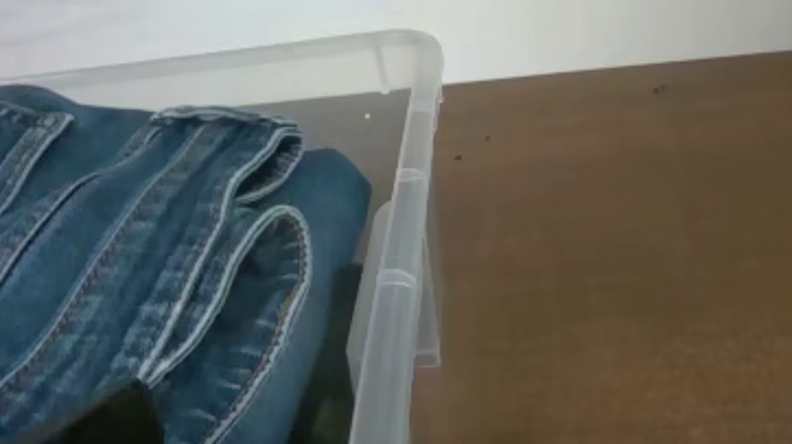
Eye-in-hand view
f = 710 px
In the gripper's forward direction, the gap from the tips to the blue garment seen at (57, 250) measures 5.3 in.
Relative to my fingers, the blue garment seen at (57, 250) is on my left.
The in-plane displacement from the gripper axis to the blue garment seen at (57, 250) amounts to 6.0 in to the left and 2.3 in down.
